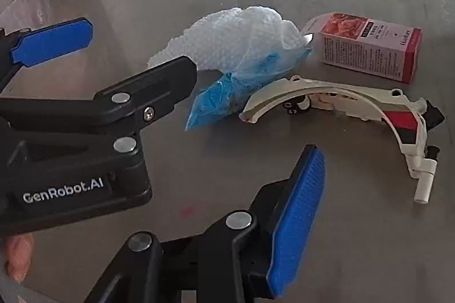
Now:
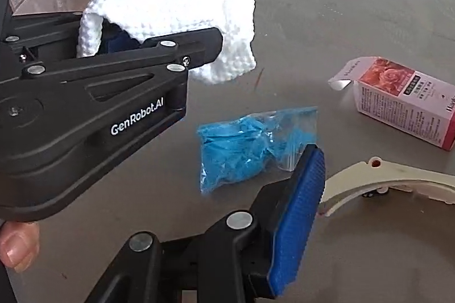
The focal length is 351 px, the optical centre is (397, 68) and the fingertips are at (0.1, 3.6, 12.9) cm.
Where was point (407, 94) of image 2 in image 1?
[364, 36]
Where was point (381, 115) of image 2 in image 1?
[343, 61]
